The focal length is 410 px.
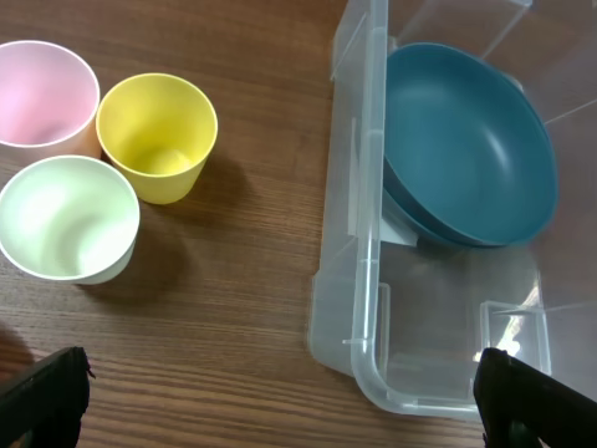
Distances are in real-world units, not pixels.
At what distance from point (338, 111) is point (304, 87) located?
4.7cm

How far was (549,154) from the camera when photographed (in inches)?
15.27

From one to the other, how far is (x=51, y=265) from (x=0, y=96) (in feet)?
0.389

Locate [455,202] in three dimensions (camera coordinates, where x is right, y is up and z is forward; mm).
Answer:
(154, 21, 400)

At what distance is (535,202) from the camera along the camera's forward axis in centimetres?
37.9

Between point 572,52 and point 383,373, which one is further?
point 572,52

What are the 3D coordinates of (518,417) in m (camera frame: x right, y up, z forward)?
(0.043, -0.038, 0.080)

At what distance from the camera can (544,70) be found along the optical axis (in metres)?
0.454

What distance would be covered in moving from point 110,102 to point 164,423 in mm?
225

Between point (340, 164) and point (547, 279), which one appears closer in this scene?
point (340, 164)

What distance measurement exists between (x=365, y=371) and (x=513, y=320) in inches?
9.96

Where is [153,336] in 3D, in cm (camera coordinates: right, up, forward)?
(-10.8, -8.4, 29.7)

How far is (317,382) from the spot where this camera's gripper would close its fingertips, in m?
0.247

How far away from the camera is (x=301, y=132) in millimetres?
388

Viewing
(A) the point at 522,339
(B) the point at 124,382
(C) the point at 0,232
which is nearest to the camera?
(C) the point at 0,232

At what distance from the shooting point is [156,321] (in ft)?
0.988

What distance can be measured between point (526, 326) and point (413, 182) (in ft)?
0.586

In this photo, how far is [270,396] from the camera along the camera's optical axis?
309 mm

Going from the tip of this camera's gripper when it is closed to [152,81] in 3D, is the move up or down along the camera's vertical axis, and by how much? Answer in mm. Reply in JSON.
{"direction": "up", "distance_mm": 131}

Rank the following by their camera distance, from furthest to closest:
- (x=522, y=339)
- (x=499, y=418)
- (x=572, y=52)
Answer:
(x=572, y=52)
(x=522, y=339)
(x=499, y=418)

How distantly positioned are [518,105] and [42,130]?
434 mm

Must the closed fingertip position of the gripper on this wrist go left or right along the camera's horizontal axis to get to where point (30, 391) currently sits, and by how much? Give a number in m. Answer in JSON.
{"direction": "left", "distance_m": 0.046}

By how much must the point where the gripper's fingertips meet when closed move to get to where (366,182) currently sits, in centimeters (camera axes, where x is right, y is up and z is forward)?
(4.3, 5.8, 13.9)

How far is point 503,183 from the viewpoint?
16.02 inches

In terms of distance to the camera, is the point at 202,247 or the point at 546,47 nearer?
the point at 202,247

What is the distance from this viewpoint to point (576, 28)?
1.330 ft

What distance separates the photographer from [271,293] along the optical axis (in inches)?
13.14
